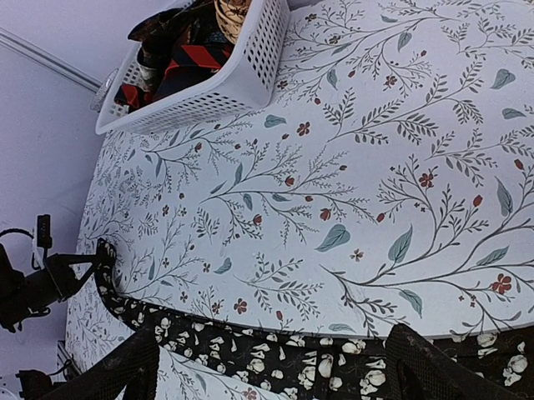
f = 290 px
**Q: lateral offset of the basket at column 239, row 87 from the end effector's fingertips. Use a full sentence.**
The lateral move that lines the hand up with the basket at column 239, row 87 is 3.0 cm left.

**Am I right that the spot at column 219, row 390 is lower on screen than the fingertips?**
Yes.

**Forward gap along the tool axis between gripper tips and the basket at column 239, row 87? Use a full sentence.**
In the gripper's forward direction, the gap from the tips to the basket at column 239, row 87 measures 24.1 cm.

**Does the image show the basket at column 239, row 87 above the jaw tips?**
Yes.

